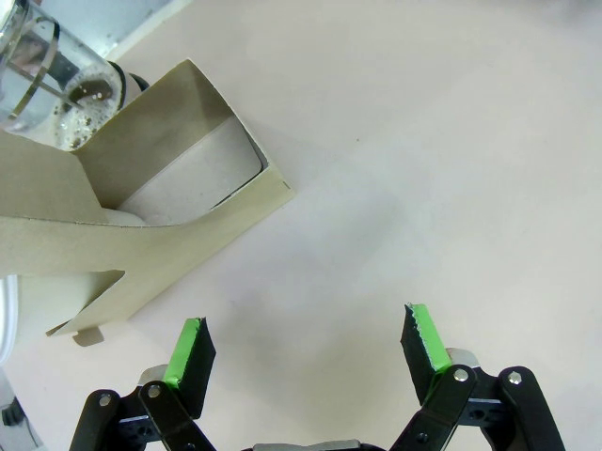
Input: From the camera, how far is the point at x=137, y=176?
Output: 9.6 inches
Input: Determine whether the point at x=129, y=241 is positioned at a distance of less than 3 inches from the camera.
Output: no
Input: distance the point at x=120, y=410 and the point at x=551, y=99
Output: 13.7 inches
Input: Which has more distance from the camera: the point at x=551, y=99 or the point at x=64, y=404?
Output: the point at x=64, y=404
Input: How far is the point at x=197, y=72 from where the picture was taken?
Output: 7.0 inches
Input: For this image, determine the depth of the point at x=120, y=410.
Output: 3.3 inches
